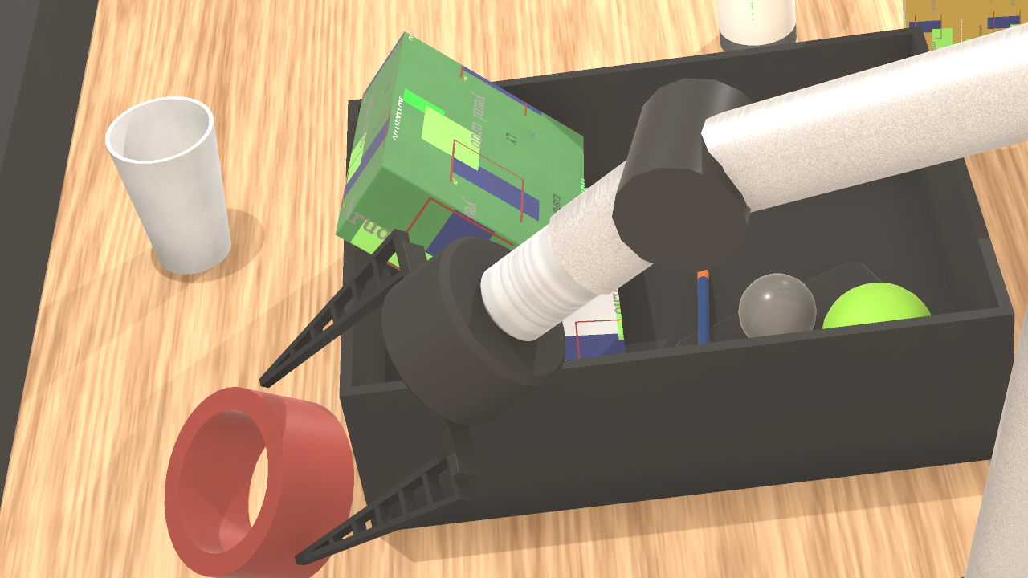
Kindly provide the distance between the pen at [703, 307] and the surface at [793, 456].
0.16 m
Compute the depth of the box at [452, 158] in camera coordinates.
1.36 m
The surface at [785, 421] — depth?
1.32 m
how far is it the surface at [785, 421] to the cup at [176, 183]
0.48 m
